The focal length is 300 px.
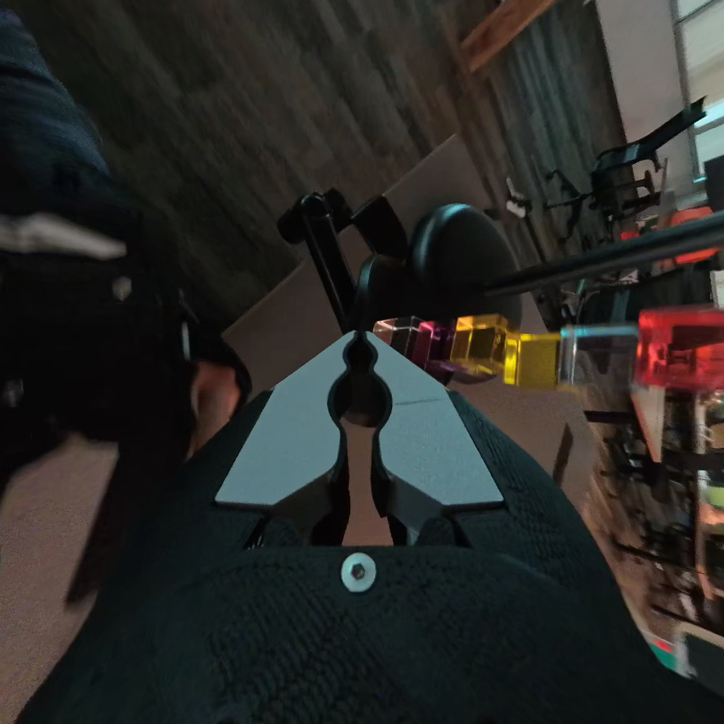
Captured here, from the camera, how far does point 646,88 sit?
471.2 centimetres

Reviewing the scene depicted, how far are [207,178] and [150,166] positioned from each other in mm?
160

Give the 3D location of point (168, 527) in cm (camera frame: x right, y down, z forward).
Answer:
(-3.9, 3.3, 6.1)

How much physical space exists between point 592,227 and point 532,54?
199.9cm

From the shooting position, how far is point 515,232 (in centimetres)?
245.1

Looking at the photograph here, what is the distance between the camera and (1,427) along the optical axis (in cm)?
8.6

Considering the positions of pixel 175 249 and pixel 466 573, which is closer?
pixel 466 573

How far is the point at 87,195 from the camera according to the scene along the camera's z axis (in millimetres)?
88

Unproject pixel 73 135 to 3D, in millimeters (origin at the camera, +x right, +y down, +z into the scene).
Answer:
(-185, -146, 195)

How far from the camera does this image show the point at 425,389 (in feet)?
0.319

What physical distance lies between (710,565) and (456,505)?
4.773 meters

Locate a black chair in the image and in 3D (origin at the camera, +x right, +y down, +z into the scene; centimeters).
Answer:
[462,250], at (12.6, -13.9, 38.1)

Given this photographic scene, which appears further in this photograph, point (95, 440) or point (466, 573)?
point (95, 440)

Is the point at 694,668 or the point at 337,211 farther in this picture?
the point at 694,668

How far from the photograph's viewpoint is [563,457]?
0.615 meters

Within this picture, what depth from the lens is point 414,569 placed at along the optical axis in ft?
0.166

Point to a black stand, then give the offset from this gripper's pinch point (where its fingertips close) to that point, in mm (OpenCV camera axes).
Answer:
(325, 250), offset (-26, -67, 67)

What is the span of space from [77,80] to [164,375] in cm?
126.2

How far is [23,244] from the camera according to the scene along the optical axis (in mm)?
94
